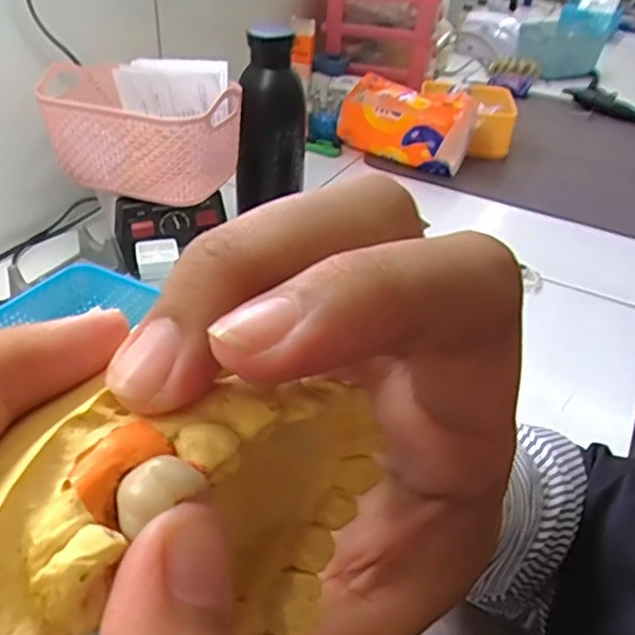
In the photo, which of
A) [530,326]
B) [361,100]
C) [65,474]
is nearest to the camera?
[65,474]

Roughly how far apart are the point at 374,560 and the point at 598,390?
0.684 m

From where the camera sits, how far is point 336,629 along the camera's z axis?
12.1 cm

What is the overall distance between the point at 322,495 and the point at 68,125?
501mm

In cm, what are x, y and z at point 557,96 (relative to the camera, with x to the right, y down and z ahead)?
(41.9, -38.5, 109.0)

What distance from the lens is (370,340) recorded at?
0.243 feet

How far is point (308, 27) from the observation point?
0.858m

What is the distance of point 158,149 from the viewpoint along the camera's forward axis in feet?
1.656

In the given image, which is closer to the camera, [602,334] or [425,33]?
[602,334]

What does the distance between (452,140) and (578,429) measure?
39.6 centimetres

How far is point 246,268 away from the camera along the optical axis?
3.15 inches

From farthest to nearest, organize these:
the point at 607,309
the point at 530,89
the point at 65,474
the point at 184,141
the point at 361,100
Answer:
1. the point at 530,89
2. the point at 361,100
3. the point at 607,309
4. the point at 184,141
5. the point at 65,474

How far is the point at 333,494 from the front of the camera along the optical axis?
10.3 cm

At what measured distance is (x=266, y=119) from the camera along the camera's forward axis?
23.67 inches

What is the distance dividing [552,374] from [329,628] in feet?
2.239

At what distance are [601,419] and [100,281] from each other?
0.605 metres

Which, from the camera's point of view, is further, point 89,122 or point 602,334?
point 602,334

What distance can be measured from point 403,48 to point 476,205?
296 mm

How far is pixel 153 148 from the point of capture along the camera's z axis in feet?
1.658

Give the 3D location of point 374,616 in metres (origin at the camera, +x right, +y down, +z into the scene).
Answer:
(0.011, 0.059, 0.125)

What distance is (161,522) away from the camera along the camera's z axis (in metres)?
0.072

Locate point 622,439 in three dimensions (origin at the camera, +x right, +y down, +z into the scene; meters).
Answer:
(0.377, 0.151, 0.781)

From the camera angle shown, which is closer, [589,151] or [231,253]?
[231,253]
